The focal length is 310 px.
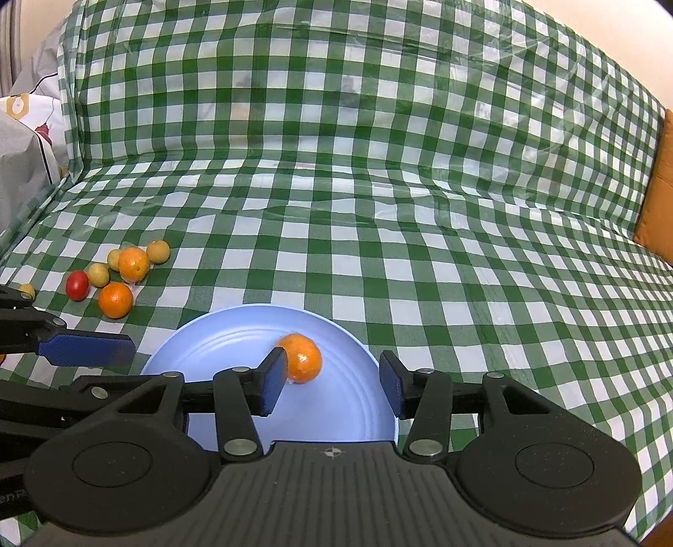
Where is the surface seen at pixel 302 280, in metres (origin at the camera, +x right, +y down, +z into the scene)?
(-0.033, -0.002, 0.332)

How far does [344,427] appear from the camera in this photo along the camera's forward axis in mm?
226

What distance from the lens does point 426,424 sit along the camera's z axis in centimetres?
6.7

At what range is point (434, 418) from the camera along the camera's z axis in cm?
7.0

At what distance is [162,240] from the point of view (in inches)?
13.73

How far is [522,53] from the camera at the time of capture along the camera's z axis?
0.394 metres

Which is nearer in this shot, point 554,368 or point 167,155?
point 554,368

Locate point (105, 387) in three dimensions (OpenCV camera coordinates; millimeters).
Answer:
(-86, 40, 91)

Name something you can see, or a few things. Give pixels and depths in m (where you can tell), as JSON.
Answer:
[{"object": "light blue plate", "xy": [219, 341], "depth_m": 0.261}, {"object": "orange cushion", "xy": [656, 202]}, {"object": "tomato", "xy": [77, 285], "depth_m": 0.261}, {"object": "checked cloth", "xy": [379, 189], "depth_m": 0.467}]

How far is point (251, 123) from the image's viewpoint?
0.478m

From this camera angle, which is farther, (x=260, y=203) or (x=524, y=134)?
(x=524, y=134)

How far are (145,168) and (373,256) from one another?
440 mm

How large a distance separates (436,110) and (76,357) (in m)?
0.578

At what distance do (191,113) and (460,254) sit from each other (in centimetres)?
49.5

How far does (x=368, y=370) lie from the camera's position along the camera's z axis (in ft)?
0.812

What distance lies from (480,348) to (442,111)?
408 mm

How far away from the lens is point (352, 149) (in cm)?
52.0

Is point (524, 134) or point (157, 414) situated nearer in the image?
point (157, 414)
